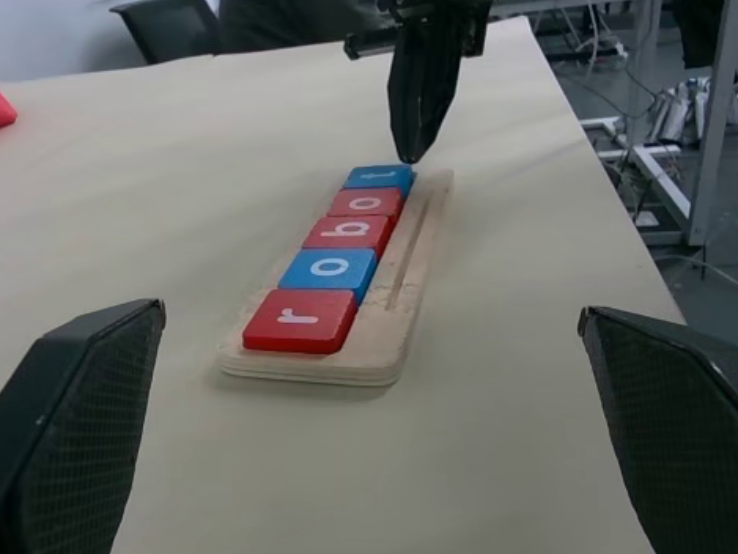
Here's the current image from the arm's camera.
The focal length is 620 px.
What is the depth value of the point at <258, 414>?
Answer:
18.1 cm.
Which is farther from the spot the photo was taken from, the point at <203, 313> or the point at <21, 416>?
Answer:
The point at <203, 313>.
does the camera sit more than 15 cm from the point at <699, 436>
Answer:
No.
Estimate, in the real 3D scene, the distance from the point at <21, 416> to the point at <699, 436>.
Answer:
7.5 cm.
